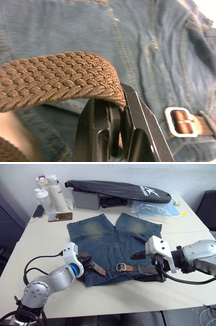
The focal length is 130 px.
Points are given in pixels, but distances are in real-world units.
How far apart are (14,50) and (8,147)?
3.72 inches

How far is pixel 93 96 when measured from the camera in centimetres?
6.0

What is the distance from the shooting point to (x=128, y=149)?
0.063 m

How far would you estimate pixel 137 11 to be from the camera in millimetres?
254

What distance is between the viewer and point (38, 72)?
0.197 ft

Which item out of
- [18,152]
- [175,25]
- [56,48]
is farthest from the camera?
[175,25]

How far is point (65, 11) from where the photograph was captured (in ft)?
0.596

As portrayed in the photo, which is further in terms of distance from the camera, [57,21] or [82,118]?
[57,21]

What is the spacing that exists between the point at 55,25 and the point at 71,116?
116 mm

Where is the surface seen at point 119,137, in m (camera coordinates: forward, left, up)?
(0.066, -0.006, -0.028)

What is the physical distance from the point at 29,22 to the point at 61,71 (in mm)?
135

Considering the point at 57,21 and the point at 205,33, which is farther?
the point at 205,33

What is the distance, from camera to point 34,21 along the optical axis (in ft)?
0.523

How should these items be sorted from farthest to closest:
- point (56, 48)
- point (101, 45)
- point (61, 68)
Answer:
point (101, 45) → point (56, 48) → point (61, 68)

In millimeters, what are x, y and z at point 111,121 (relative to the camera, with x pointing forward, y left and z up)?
(62, -2, -19)

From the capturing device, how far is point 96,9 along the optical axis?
20.7 centimetres

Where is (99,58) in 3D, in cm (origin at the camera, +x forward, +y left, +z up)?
(7.0, 0.4, 1.2)

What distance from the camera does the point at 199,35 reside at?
32.0 cm

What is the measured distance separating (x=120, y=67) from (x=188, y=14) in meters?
0.241

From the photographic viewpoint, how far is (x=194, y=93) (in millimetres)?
277

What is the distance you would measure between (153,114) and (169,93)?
0.182 m

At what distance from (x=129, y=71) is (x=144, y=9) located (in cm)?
15.2

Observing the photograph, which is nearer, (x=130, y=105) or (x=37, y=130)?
(x=130, y=105)
